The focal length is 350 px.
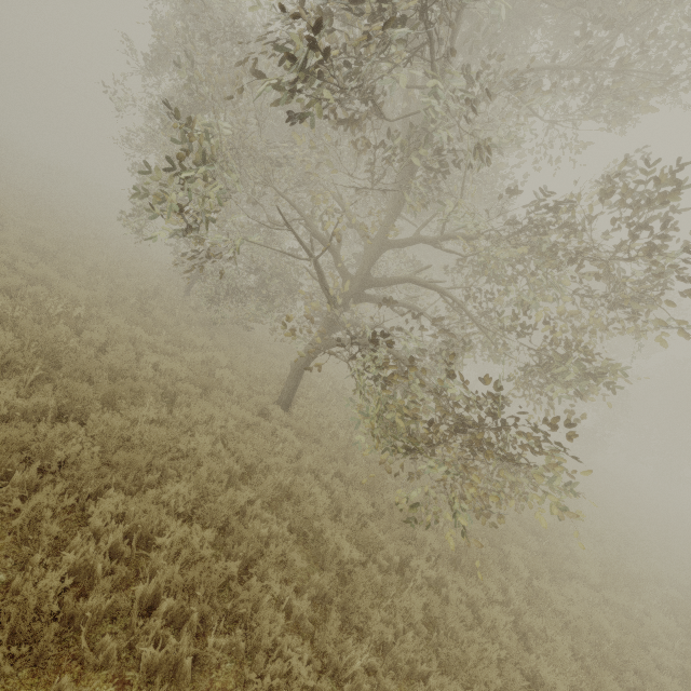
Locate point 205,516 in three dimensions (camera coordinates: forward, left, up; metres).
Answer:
(5.14, 2.08, -2.54)

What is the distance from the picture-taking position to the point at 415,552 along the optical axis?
21.0ft

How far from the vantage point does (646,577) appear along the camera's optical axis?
415 inches

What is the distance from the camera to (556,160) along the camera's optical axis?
862 centimetres

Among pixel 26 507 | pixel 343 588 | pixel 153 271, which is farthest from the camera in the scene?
pixel 153 271

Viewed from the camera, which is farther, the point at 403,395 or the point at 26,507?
the point at 403,395

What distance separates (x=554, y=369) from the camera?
23.0 feet

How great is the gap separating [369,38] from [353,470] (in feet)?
26.5

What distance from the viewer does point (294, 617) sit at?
14.5 ft

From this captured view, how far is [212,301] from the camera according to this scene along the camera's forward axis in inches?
496

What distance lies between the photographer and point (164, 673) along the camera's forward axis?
11.0ft

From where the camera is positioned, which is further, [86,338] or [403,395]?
[86,338]

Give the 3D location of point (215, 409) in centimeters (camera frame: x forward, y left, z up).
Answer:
(778, 293, -145)

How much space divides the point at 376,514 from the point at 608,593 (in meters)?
6.32

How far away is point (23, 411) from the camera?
5312mm

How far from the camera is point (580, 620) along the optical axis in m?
6.57

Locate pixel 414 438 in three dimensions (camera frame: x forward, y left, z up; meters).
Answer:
(5.61, -1.11, -1.52)

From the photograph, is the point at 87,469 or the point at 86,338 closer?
the point at 87,469

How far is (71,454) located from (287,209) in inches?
626

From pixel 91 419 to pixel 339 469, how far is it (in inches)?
199

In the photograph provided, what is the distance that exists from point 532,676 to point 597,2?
14.2 metres

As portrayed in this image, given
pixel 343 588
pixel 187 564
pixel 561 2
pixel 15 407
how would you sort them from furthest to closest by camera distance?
pixel 561 2
pixel 15 407
pixel 343 588
pixel 187 564

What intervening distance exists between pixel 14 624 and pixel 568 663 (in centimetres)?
756
